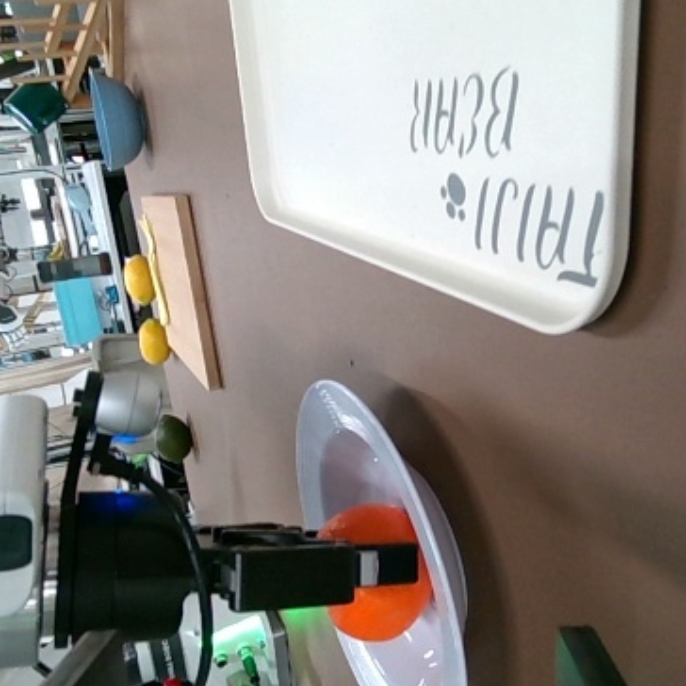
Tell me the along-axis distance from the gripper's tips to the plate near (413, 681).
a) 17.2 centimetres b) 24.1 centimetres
b
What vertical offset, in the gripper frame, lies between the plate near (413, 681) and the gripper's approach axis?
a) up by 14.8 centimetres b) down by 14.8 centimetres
b
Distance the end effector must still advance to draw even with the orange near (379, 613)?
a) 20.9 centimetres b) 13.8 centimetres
a
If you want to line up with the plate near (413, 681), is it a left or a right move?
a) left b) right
b
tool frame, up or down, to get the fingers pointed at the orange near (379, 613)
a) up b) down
b
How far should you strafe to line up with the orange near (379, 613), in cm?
right by 0.7 centimetres
